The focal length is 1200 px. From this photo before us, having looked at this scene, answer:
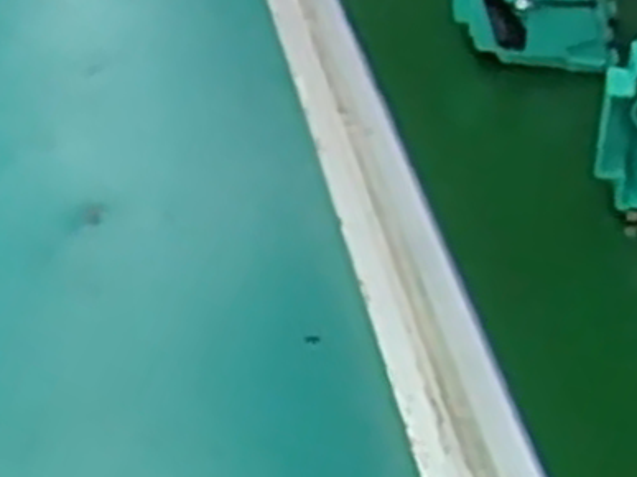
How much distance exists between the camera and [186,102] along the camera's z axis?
0.551m

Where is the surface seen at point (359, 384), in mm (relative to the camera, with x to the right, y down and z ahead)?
(14, 48, 400)

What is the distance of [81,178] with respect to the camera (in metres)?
0.497

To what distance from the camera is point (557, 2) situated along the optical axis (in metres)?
0.564

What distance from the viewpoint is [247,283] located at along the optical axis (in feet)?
1.455

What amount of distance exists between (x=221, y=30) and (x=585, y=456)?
0.273 m

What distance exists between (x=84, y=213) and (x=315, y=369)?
12.7 cm

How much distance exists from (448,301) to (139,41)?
247 mm

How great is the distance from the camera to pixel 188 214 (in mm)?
480

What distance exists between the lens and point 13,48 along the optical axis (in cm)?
60.1

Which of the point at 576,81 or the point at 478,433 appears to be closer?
the point at 478,433

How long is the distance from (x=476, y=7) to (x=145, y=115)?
163 mm

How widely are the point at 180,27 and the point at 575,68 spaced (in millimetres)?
198

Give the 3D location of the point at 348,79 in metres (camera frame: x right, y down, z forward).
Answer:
(0.014, -0.074, 0.562)

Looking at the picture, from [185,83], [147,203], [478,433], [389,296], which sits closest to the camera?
[478,433]

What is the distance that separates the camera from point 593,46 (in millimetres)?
575

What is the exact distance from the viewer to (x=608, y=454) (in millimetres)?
518

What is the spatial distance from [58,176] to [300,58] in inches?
5.69

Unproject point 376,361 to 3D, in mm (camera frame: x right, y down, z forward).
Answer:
(19, 42, 408)

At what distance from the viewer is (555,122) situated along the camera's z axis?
22.63 inches

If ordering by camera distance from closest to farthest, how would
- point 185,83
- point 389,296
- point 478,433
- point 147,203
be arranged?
point 478,433 < point 389,296 < point 147,203 < point 185,83

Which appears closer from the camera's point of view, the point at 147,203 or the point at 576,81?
the point at 147,203
